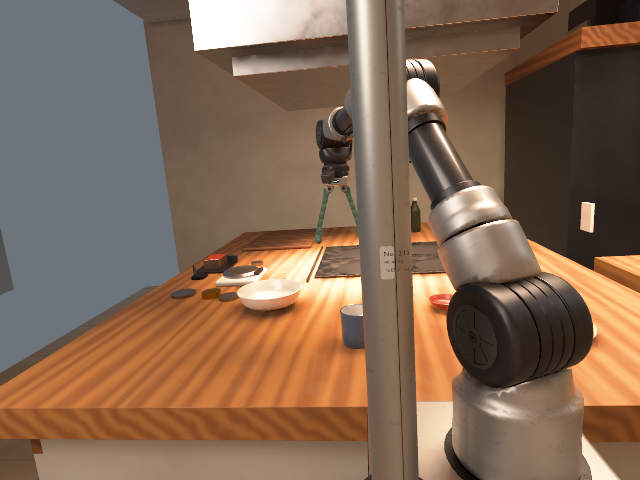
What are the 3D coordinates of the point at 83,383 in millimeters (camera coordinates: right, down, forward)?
(-582, 353, 991)

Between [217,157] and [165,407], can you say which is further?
[217,157]

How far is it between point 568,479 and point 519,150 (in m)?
3.564

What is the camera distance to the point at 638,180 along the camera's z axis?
264.7 cm

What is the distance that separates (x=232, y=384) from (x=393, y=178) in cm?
74.1

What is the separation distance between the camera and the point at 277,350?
1.091m

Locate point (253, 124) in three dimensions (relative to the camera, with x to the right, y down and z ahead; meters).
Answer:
(-0.706, -1.226, 4.274)

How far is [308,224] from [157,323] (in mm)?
3137

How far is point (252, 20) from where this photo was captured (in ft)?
3.813

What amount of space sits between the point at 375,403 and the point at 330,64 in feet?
3.630

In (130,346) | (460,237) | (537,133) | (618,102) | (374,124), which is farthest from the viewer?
(537,133)

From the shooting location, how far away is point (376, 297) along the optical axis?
0.392m

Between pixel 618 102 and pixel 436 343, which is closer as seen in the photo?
pixel 436 343

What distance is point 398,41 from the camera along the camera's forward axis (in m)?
0.353

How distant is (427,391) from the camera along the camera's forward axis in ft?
2.796

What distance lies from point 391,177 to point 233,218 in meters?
4.263

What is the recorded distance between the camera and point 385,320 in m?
0.393

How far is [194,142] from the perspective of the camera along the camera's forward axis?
4.376 m

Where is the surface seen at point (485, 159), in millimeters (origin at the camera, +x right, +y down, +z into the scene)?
(1688, -821, 4109)

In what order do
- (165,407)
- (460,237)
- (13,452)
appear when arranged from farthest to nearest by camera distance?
(13,452) → (165,407) → (460,237)

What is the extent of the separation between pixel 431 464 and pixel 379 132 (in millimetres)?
419

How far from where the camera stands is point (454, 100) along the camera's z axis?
4028mm
